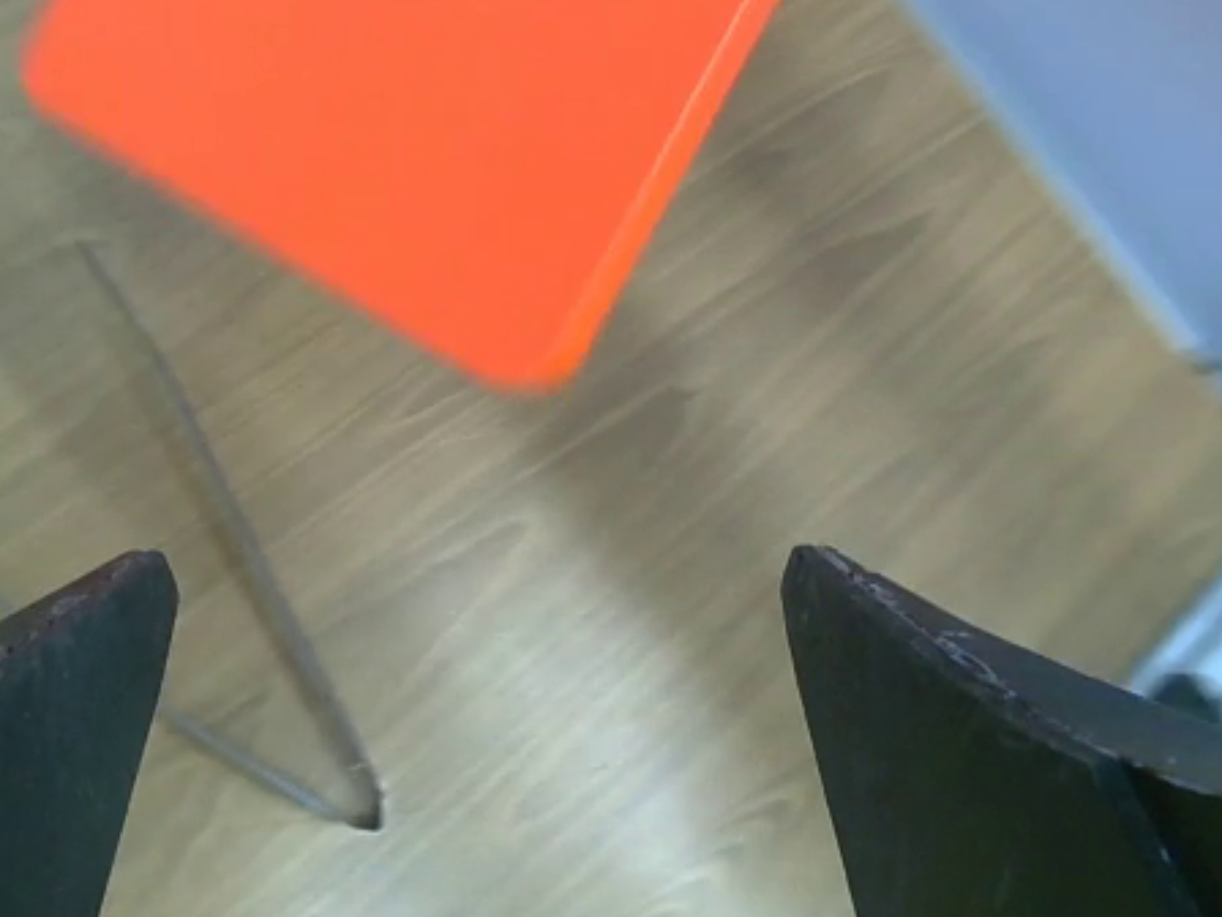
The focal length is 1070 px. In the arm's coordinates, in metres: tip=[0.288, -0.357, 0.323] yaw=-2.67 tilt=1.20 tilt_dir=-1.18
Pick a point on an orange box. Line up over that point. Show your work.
Orange box: at (426, 31)
Going straight down, the gripper lands at: (325, 712)
Offset right in the image ≈ 0.002 m
Offset up in the image ≈ 0.140 m
Image right, in the arm's axes = (cos(yaw), sin(yaw)) = (cos(-2.67), sin(-2.67)) = (-0.891, -0.454)
Image up, in the arm's axes = (-sin(yaw), cos(yaw)) = (0.454, -0.891)
Move = offset right * image right + offset up * image up = 0.002 * (-0.891, -0.454) + 0.140 * (0.454, -0.891) = (0.062, -0.126) m
Goal = tip + move = (0.288, -0.357) + (0.062, -0.126) = (0.350, -0.483) m
Length of the move = sqrt(0.062^2 + (-0.126)^2) = 0.140 m
Lined up already (within 0.02 m)? 0.140 >= 0.02, so no
